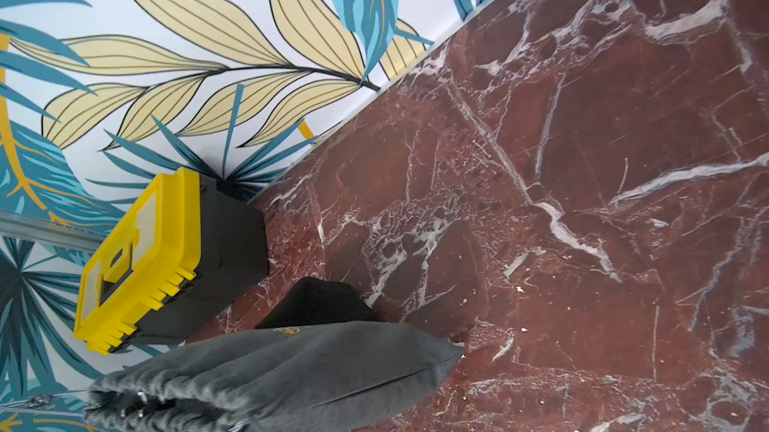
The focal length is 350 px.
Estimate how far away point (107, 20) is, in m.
0.45
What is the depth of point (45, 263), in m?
0.70
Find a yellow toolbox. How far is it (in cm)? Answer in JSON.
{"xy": [180, 257], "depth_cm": 51.3}
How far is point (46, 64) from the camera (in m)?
0.47
